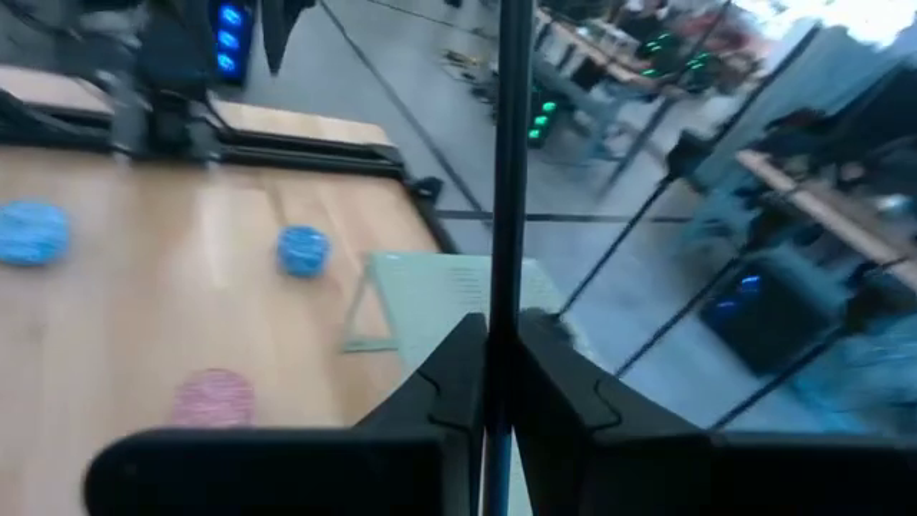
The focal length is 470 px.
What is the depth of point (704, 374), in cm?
230.5
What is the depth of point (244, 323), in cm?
50.1
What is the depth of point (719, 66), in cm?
378.1
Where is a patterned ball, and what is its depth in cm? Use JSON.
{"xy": [304, 248], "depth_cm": 56.5}
